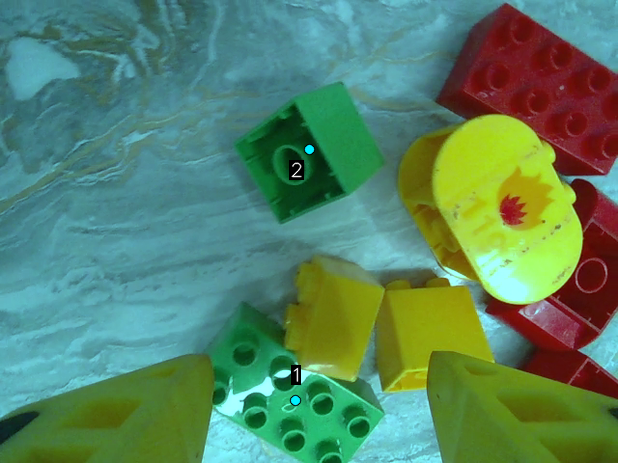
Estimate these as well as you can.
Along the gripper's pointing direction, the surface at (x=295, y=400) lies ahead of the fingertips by 2.2 cm.
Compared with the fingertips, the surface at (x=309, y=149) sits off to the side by 0.3 cm left.
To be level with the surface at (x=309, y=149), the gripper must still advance 4.5 cm.
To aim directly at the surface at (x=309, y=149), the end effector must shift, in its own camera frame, up.
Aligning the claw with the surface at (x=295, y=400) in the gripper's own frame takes 0.8 cm left and 3.5 cm down.
